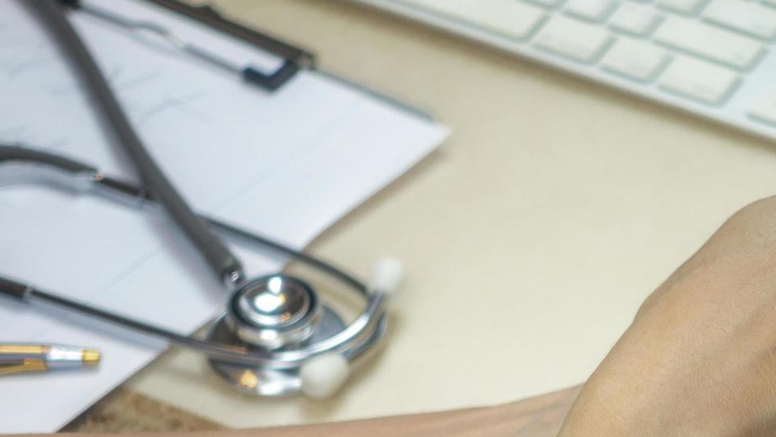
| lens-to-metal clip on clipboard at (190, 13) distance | 777 millimeters |
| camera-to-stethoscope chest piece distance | 645 millimeters |
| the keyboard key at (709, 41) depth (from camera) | 751 millimeters |
